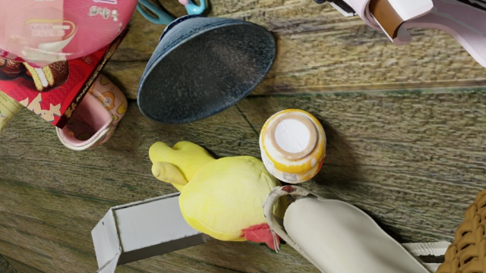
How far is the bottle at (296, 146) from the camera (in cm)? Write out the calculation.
Edges: (292, 108), (292, 183)
Physical size ~ 7.4 cm
Size in the image = 183 - 108 = 75 px
Focal length ~ 700 px
Distance from the camera = focal length * physical size / size in the image = 700 * 7.4 / 75 = 69.1 cm
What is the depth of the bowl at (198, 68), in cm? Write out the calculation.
Edges: (144, 68), (271, 68)
Physical size ~ 11.6 cm
Size in the image = 271 - 144 = 127 px
Distance from the camera = focal length * physical size / size in the image = 700 * 11.6 / 127 = 63.9 cm
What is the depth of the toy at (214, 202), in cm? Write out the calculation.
Edges: (148, 155), (277, 186)
Physical size ~ 15.4 cm
Size in the image = sqrt((277 - 148)**2 + (186 - 155)**2) = 133 px
Distance from the camera = focal length * physical size / size in the image = 700 * 15.4 / 133 = 81.1 cm
